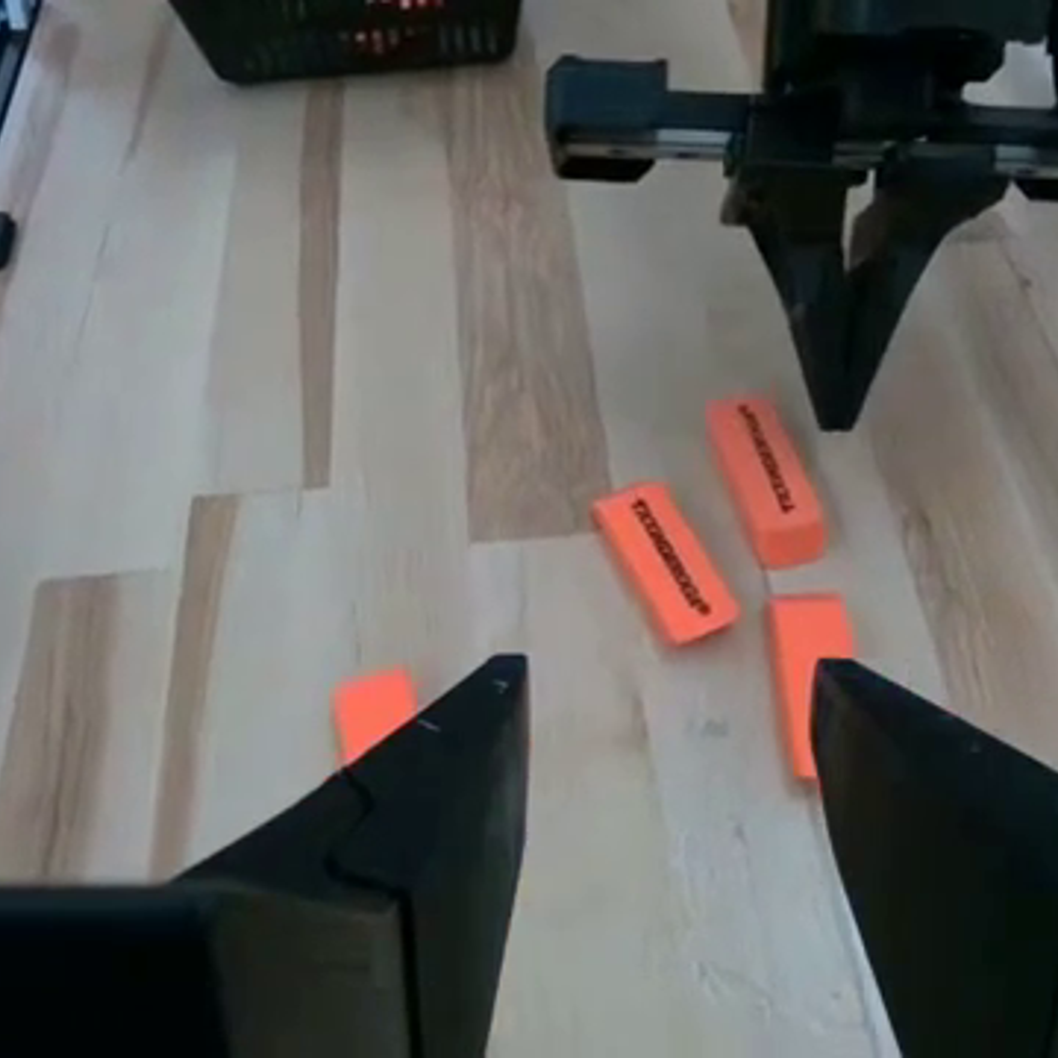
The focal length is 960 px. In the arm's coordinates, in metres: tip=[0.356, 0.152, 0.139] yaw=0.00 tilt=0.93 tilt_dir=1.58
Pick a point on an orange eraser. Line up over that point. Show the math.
Orange eraser: at (656, 548)
Going straight down, the gripper lands at: (632, 942)
Gap right in the picture ≈ 0.009 m
Gap up in the picture ≈ 0.107 m
Picture right, in the arm's axes = (cos(yaw), sin(yaw)) = (cos(0.00), sin(0.00)) = (1.000, 0.000)
Picture up, in the arm's axes = (-sin(yaw), cos(yaw)) = (0.000, 1.000)
Move = gap right × picture right + gap up × picture up = 0.009 × (1.000, 0.000) + 0.107 × (0.000, 1.000) = (0.009, 0.107) m
Goal = tip + move = (0.356, 0.152) + (0.009, 0.107) = (0.365, 0.259) m
Length of the move = √(0.009² + 0.107²) = 0.107 m
Lined up already (within 0.02 m)? 0.107 ≥ 0.02, so no
